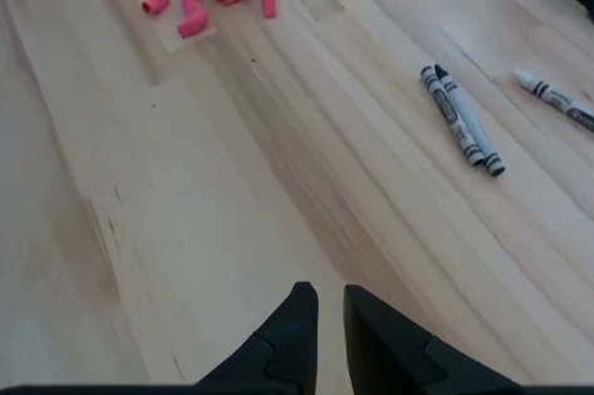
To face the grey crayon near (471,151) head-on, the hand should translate 3.7 inches to the right and 0.5 inches up.
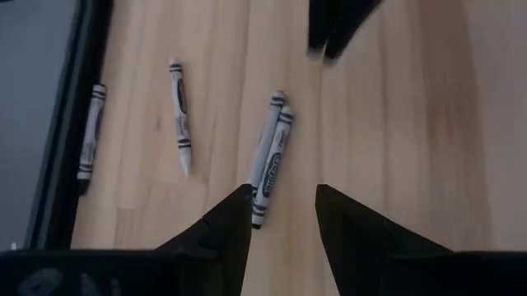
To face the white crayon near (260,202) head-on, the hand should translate 0.5 inches to the left and 1.2 inches down.
